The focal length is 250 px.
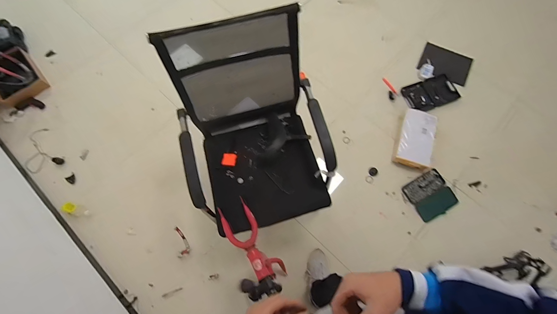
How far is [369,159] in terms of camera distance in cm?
155.9

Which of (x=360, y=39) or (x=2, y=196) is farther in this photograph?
(x=360, y=39)

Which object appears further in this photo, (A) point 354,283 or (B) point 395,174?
(B) point 395,174

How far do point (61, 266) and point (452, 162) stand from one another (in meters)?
2.206

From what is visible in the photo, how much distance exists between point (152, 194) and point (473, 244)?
1.827 metres

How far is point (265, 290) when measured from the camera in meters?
0.831

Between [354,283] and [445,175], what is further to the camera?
[445,175]

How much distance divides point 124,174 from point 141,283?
0.628m

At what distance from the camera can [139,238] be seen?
1404mm

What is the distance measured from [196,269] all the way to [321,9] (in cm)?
191.8

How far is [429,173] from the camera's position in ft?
4.983

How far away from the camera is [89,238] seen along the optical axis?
142.1cm

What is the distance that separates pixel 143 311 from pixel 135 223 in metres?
0.450

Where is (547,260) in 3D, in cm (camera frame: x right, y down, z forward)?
(145.2, 56.0, 136.8)

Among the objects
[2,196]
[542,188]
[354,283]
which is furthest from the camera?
[542,188]

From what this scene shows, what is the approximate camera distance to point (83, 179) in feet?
5.022

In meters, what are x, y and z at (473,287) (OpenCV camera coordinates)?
(0.289, 0.192, 0.375)

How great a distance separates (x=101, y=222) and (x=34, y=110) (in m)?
0.903

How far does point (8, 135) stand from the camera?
5.240ft

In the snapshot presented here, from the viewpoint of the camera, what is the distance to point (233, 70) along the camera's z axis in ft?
5.683

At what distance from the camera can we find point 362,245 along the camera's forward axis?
4.621ft

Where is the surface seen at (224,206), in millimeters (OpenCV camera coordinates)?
(-227, 207, 1058)

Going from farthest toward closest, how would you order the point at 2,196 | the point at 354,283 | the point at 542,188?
1. the point at 542,188
2. the point at 2,196
3. the point at 354,283
